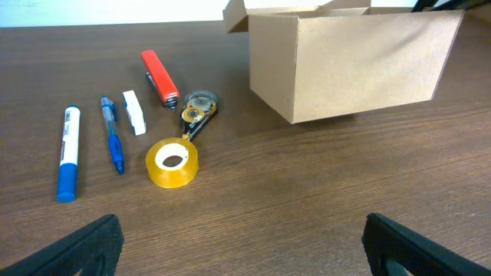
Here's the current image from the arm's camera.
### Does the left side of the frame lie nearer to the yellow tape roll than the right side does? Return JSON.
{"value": "yes"}

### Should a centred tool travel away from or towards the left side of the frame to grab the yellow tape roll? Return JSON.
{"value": "towards"}

